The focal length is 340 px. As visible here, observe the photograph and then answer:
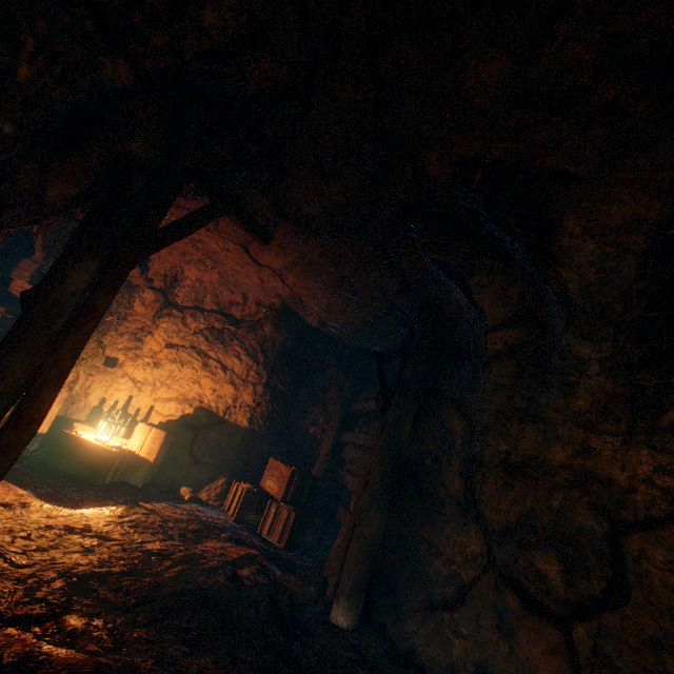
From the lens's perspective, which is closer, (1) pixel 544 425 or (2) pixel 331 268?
(1) pixel 544 425

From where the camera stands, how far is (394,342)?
7.77 metres

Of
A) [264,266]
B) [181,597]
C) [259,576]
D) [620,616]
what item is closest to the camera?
[620,616]

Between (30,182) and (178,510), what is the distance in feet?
16.1

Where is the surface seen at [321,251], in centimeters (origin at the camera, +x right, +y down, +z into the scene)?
(-23, -128, 501)

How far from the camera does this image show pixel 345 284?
18.9 ft

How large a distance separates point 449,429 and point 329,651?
286 cm

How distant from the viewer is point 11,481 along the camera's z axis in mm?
4734

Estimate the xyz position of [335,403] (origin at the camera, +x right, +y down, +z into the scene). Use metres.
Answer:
(-0.04, 1.71, 8.63)

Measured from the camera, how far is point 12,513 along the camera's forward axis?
3941 mm

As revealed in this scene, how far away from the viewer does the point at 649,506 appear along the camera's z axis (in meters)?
2.31

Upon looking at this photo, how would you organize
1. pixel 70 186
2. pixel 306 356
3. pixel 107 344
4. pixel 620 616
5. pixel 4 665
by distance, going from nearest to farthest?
pixel 4 665 → pixel 620 616 → pixel 70 186 → pixel 107 344 → pixel 306 356

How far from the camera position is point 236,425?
25.2 ft

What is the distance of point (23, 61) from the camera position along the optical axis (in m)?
2.11

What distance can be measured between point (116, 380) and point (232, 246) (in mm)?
4192

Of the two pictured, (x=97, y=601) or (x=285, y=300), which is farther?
(x=285, y=300)

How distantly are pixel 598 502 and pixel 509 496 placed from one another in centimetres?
86

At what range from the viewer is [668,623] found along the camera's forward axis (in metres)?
2.10

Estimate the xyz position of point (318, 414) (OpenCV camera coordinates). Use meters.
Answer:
(-0.46, 1.95, 8.48)

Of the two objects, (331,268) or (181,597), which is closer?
(181,597)

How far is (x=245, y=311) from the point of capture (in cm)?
822

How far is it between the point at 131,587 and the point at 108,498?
2737 millimetres

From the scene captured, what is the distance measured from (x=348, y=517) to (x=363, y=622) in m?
1.44
